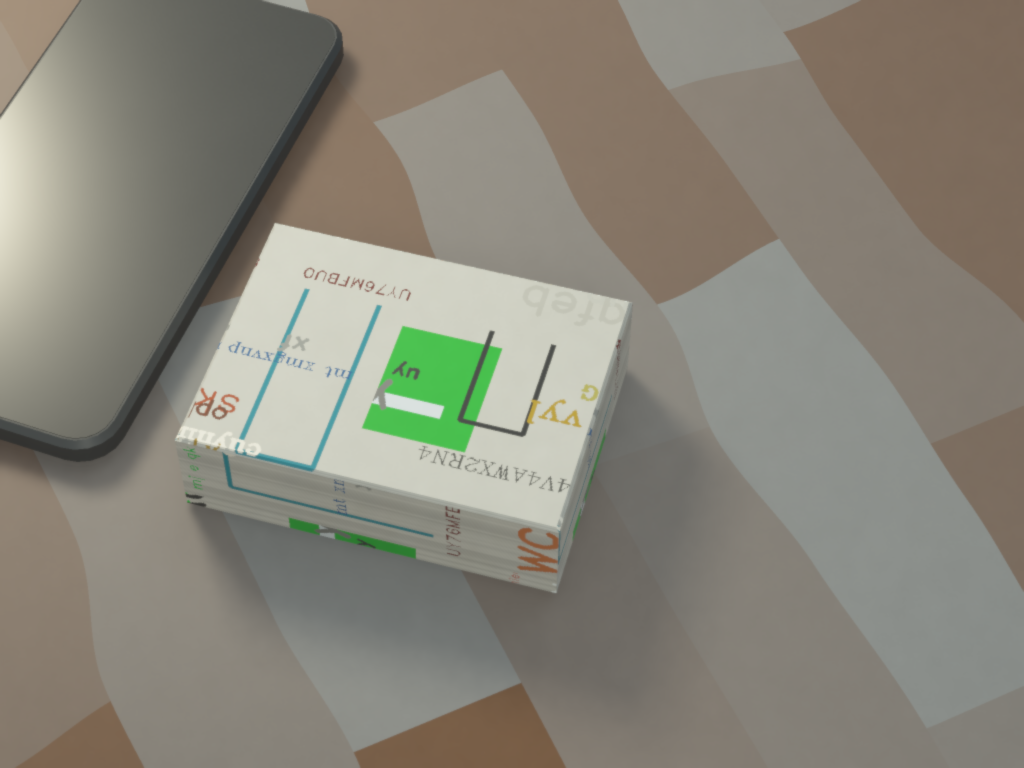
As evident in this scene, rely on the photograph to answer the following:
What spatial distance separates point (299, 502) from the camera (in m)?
0.489

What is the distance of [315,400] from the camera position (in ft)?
1.605

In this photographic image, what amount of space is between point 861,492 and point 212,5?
22.2cm

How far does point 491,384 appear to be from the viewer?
1.615 ft

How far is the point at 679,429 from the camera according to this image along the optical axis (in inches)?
20.38

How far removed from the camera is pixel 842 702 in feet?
1.556

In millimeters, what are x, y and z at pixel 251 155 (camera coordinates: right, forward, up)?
(-66, 558, 58)

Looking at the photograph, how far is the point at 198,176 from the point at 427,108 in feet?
0.216

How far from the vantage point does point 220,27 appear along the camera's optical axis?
58.6cm

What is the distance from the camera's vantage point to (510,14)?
0.601 meters

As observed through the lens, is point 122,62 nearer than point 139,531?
No

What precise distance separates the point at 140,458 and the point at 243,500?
0.032 m

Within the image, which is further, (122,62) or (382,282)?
(122,62)

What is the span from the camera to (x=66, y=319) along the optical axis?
0.526 metres

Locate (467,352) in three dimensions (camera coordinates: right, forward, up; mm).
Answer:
(-10, 498, 7)

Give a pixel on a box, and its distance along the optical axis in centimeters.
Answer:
(408, 406), 48.8 centimeters

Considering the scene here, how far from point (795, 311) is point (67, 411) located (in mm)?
177

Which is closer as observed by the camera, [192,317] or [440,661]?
[440,661]
